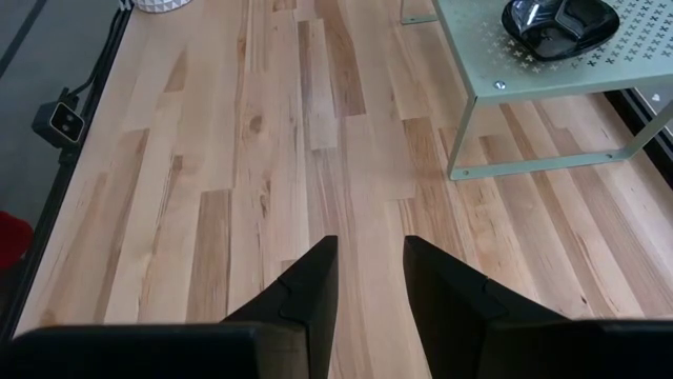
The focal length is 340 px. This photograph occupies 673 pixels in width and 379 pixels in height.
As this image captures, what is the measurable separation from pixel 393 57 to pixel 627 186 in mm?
340

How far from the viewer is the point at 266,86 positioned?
19.79 inches

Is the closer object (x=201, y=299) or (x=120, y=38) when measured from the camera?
(x=201, y=299)

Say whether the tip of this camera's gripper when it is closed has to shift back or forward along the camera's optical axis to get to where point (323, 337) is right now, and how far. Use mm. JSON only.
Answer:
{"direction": "back", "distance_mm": 34}

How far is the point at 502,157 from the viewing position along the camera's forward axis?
0.41 metres

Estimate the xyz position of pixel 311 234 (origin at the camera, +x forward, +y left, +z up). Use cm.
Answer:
(38.0, 3.5, -4.9)

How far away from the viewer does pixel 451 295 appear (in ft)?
0.23

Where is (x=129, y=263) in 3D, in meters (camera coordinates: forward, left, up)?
(0.376, 0.237, -0.082)

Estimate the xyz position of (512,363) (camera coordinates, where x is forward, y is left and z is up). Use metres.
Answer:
(0.050, -0.025, -0.026)

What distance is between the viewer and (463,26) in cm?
33.2

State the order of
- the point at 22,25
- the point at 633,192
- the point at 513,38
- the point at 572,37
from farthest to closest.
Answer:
the point at 22,25 > the point at 633,192 > the point at 513,38 > the point at 572,37

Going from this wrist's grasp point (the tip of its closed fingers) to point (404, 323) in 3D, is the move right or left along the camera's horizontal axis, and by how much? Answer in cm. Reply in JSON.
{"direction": "right", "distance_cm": 4.8}

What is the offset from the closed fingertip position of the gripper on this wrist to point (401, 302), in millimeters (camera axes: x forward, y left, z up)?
(228, -46, -93)

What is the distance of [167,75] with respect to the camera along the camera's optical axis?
53.2cm

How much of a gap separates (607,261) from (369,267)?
239 mm

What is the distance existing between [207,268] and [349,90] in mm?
300

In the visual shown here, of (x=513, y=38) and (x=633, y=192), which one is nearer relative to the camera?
(x=513, y=38)

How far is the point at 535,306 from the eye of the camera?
62mm

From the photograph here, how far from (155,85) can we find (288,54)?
21.1 centimetres

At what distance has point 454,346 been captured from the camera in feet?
0.23

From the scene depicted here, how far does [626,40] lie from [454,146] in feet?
0.57

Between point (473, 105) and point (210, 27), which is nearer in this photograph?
point (473, 105)

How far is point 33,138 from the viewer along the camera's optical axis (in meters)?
0.44

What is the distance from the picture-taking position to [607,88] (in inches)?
11.41

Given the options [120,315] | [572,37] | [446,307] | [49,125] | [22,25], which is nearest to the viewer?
[446,307]

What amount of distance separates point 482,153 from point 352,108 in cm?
17.8

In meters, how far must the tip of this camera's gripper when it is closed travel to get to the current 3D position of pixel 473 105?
0.23
